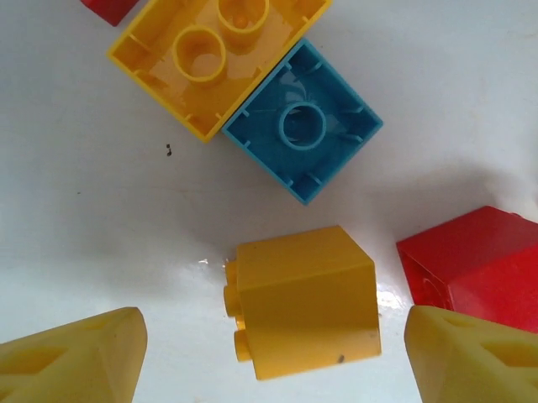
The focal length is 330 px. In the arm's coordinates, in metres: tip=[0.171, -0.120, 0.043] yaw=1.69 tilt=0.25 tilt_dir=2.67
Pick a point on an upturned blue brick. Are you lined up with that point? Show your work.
Upturned blue brick: pixel (303, 126)
Spot straight below the gripper: (274, 323)
Gap right in the image ≈ 0.012 m
Gap up in the image ≈ 0.054 m
Image right, in the arm's axes = (cos(yaw), sin(yaw)) = (cos(1.69), sin(1.69)) = (-0.119, 0.993)
Image up, in the arm's axes = (-sin(yaw), cos(yaw)) = (-0.993, -0.119)
Move = gap right × image right + gap up × image up = 0.012 × (-0.119, 0.993) + 0.054 × (-0.993, -0.119) = (-0.055, 0.005) m
Goal = tip + move = (0.171, -0.120) + (-0.055, 0.005) = (0.116, -0.115) m
Length of the move = √((-0.055)² + 0.005²) = 0.055 m
Lined up (within 0.02 m)? 0.055 ≥ 0.02, so no
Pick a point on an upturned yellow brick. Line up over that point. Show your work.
Upturned yellow brick: pixel (211, 59)
Spot straight below the gripper: (274, 323)
Gap right in the image ≈ -0.014 m
Gap up in the image ≈ 0.075 m
Image right, in the arm's axes = (cos(yaw), sin(yaw)) = (cos(1.69), sin(1.69)) = (-0.119, 0.993)
Image up, in the arm's axes = (-sin(yaw), cos(yaw)) = (-0.993, -0.119)
Move = gap right × image right + gap up × image up = -0.014 × (-0.119, 0.993) + 0.075 × (-0.993, -0.119) = (-0.073, -0.023) m
Goal = tip + move = (0.171, -0.120) + (-0.073, -0.023) = (0.098, -0.143) m
Length of the move = √((-0.073)² + (-0.023)²) = 0.077 m
Lined up before the move (within 0.02 m)? 0.077 ≥ 0.02, so no
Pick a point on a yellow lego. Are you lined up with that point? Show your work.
Yellow lego: pixel (303, 303)
Spot straight below the gripper: (274, 323)
Gap right in the image ≈ 0.008 m
Gap up in the image ≈ 0.007 m
Image right, in the arm's axes = (cos(yaw), sin(yaw)) = (cos(1.69), sin(1.69)) = (-0.119, 0.993)
Image up, in the arm's axes = (-sin(yaw), cos(yaw)) = (-0.993, -0.119)
Move = gap right × image right + gap up × image up = 0.008 × (-0.119, 0.993) + 0.007 × (-0.993, -0.119) = (-0.008, 0.007) m
Goal = tip + move = (0.171, -0.120) + (-0.008, 0.007) = (0.163, -0.113) m
Length of the move = √((-0.008)² + 0.007²) = 0.011 m
Lined up (within 0.02 m)? 0.011 < 0.02, so yes
